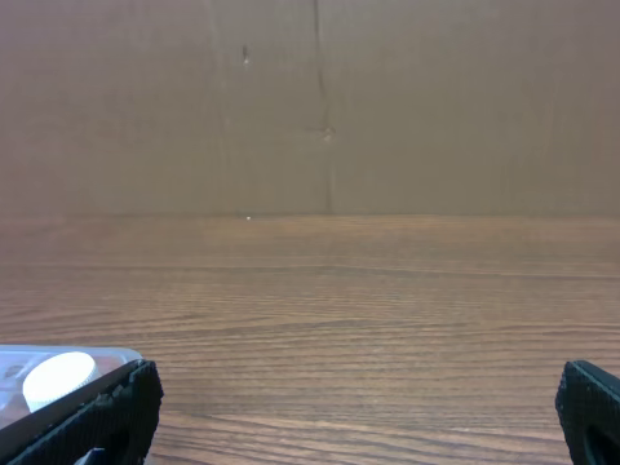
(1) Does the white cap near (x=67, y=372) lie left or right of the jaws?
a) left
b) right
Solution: a
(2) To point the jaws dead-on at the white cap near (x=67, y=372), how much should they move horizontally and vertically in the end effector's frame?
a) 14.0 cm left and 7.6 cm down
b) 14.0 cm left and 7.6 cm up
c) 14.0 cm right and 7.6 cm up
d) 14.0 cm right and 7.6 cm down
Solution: a
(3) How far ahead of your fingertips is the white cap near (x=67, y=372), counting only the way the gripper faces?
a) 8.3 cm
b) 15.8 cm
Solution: a
